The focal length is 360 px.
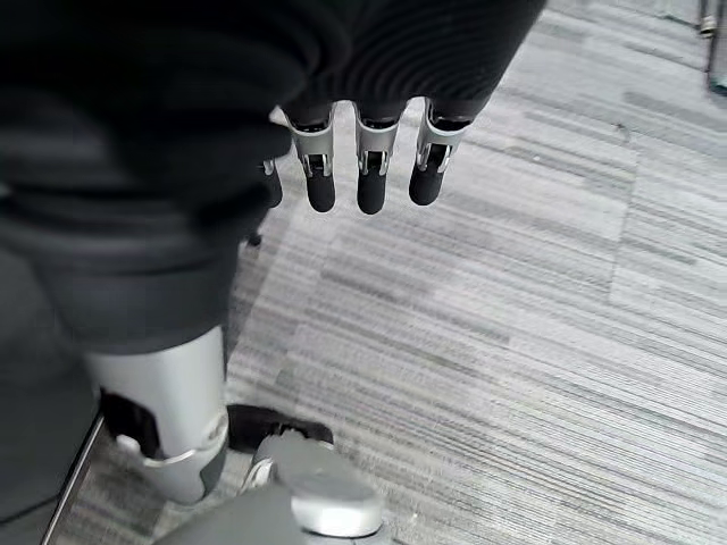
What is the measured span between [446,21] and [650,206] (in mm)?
727

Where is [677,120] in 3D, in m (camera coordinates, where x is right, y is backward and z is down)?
(0.594, -0.631, -0.301)

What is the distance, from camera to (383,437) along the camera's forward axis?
52.8cm

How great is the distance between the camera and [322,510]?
0.945 feet

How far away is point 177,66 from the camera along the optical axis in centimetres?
4.5

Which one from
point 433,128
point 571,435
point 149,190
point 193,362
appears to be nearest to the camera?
point 149,190

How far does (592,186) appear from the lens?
608 mm

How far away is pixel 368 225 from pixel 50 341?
456 mm

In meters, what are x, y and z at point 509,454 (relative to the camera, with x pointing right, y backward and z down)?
(0.237, -0.518, 0.240)

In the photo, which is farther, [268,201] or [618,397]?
[618,397]

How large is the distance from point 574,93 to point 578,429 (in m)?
0.580

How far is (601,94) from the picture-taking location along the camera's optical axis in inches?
25.47

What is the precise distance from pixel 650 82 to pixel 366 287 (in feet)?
2.142

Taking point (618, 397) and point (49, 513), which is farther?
point (618, 397)

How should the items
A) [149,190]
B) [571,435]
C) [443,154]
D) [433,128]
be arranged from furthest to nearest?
[571,435] → [443,154] → [433,128] → [149,190]

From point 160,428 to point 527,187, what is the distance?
2.201 feet

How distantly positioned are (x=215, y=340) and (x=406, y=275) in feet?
1.729

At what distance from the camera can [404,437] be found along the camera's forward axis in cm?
52.7

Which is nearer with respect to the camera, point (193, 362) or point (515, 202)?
point (193, 362)

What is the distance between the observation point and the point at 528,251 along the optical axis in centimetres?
58.5

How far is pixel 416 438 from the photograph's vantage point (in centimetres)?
52.6

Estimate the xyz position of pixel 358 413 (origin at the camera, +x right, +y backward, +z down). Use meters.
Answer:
(0.019, -0.536, 0.188)

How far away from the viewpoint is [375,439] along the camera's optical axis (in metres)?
0.527
